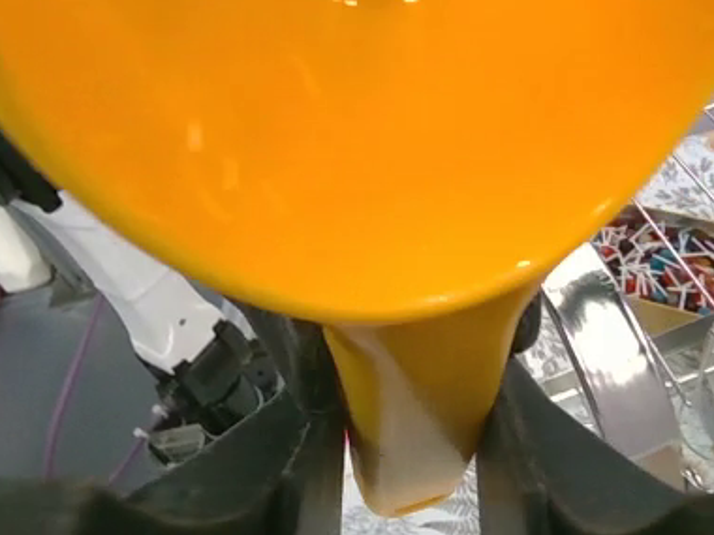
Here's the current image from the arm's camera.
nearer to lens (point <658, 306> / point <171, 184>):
point <171, 184>
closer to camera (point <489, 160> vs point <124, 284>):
point <489, 160>
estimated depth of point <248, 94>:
6.6 cm
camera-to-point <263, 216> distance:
6.9 cm
